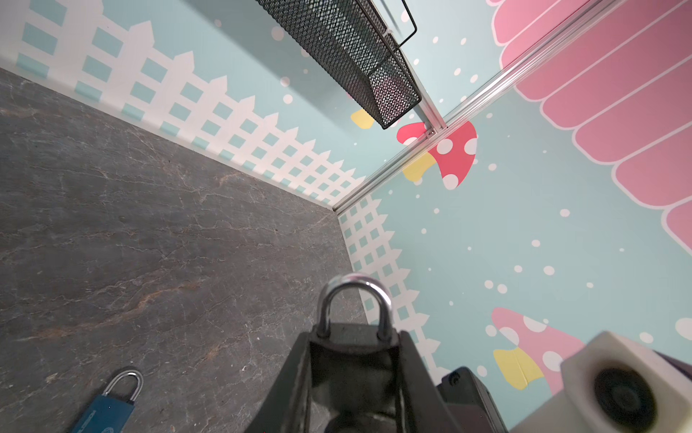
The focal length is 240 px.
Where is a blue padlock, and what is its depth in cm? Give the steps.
Pixel: (104, 418)
Edge pixels: (97, 396), (128, 417)
Span in pixels = sqrt((128 - 97)^2 + (417 - 396)^2) = 37 px
Physical span: about 3.7 cm
Depth = focal length * physical span / span in pixels = 240 * 3.7 / 37 = 24.0 cm
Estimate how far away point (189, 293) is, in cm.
36.9
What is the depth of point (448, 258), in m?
0.637
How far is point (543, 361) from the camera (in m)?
0.476
